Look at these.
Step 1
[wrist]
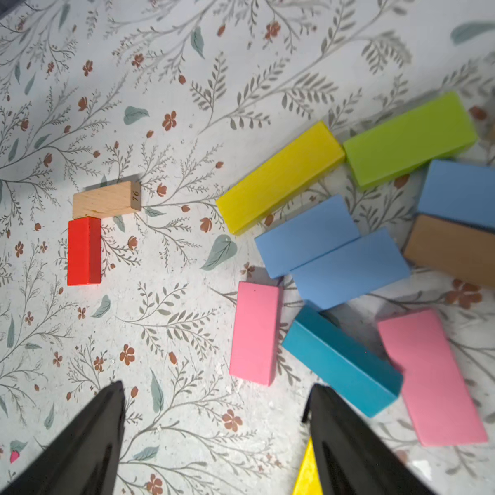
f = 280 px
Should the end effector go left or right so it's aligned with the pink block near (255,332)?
Right, as far as I can tell.
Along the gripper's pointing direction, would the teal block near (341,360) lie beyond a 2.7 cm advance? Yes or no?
yes
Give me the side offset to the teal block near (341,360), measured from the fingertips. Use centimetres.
Best guess: 6.5 cm to the right.
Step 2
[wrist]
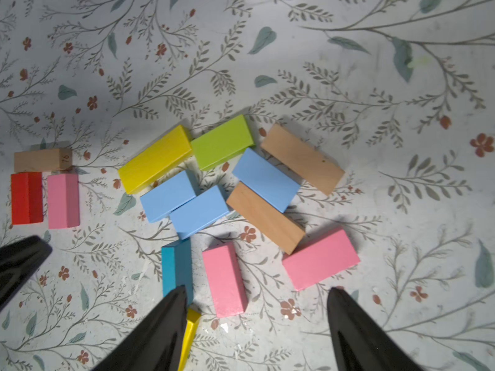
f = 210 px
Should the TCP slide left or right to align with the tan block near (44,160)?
Left, judging by the image.
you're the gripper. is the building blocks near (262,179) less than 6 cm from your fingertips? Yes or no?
no
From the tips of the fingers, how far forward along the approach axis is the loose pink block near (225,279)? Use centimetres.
7.6 cm along the approach axis.
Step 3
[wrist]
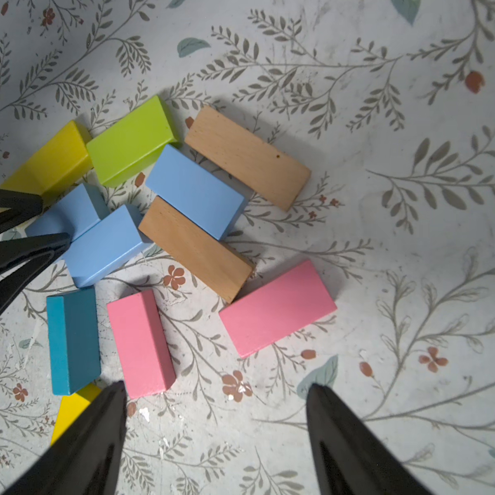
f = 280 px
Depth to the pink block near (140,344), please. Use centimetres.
18.0 cm from the camera.
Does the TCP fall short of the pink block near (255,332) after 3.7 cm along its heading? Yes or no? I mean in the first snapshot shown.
yes
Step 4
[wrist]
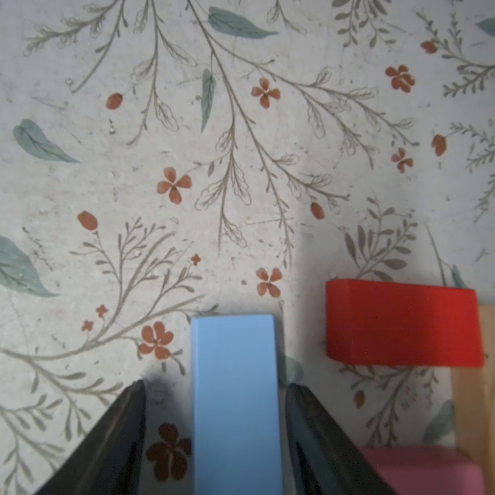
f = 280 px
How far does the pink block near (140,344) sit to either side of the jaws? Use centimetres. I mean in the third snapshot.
About 5.3 cm to the left.
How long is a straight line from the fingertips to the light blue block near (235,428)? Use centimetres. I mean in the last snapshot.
Roughly 1.0 cm.
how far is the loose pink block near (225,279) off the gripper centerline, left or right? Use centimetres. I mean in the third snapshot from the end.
Roughly 3.4 cm to the left.
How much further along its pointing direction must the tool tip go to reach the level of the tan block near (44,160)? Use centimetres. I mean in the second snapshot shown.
Close to 17.2 cm.
